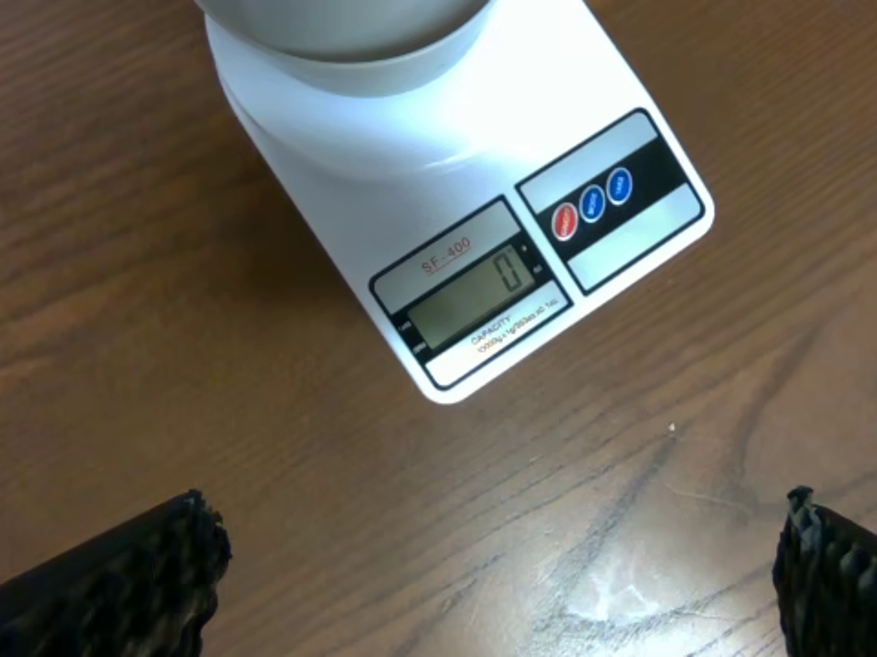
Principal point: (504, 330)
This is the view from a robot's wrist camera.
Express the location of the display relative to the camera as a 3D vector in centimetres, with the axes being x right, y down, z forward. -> (-0.3, -2.2, 24.8)
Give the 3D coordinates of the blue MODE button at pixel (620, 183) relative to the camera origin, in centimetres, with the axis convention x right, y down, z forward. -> (4.9, -6.3, 25.5)
